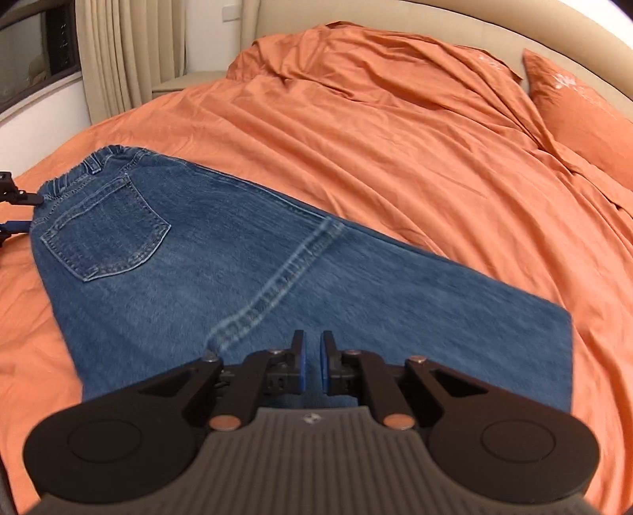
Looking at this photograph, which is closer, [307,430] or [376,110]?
[307,430]

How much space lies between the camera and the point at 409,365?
0.286 feet

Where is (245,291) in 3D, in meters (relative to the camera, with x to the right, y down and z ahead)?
(-0.056, 0.020, 0.233)

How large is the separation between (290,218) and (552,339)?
29.1cm

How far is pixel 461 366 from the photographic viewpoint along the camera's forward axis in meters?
0.20

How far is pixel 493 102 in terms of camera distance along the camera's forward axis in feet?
1.82

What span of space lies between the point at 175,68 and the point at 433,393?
70.64 inches

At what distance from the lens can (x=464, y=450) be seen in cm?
4.4

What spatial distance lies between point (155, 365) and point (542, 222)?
1.498 feet

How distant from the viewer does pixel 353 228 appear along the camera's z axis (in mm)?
293

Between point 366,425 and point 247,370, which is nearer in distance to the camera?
point 366,425

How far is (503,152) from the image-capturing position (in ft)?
1.56

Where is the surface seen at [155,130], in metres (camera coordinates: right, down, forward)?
(-0.289, -0.246, 0.433)

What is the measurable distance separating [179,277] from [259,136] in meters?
0.28

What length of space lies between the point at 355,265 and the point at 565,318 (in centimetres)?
23.2

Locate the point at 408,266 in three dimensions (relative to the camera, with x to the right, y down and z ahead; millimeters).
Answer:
(85, -1, 262)

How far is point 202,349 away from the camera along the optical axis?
0.623 feet

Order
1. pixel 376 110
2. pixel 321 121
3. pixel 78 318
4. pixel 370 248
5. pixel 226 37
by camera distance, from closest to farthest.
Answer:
1. pixel 78 318
2. pixel 370 248
3. pixel 321 121
4. pixel 376 110
5. pixel 226 37

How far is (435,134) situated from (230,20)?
1.30 m

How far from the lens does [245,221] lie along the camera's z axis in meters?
0.29

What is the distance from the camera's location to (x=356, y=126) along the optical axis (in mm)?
484

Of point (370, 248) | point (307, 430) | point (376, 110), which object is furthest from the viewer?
point (376, 110)

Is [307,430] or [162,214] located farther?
[162,214]
